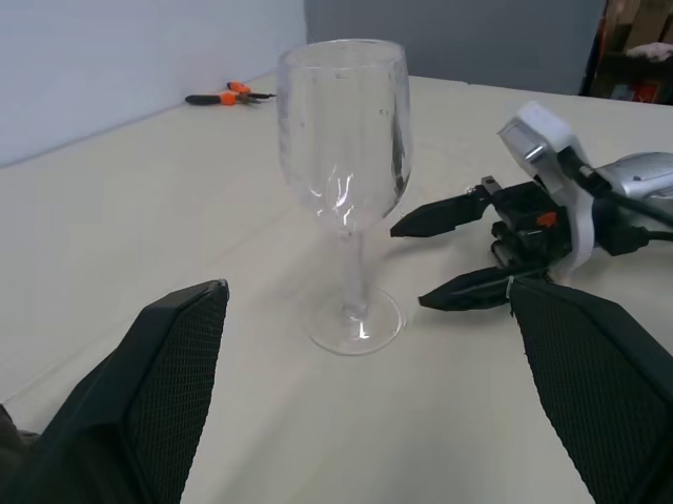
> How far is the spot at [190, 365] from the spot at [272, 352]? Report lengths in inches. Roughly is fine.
Somewhere around 8 inches.
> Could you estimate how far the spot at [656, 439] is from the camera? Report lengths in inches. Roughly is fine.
Roughly 2 inches.
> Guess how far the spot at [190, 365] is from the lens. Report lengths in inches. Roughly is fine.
About 3 inches from the camera.
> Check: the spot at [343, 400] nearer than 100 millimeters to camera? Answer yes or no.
No.
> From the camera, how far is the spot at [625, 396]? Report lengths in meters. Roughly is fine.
Around 0.06 meters.
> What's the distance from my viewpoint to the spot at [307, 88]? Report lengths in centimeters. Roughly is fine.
Approximately 18 centimeters.
